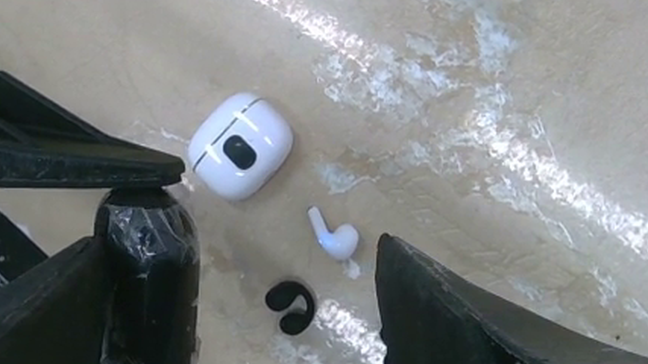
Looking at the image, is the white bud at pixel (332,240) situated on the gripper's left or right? I'd say right.
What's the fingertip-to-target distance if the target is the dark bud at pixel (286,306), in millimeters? Close to 165 millimeters.
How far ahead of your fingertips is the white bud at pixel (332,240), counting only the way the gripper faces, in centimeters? Around 8.3 centimeters to go.
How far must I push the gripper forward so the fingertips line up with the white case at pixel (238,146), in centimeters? It's 12.3 centimeters.
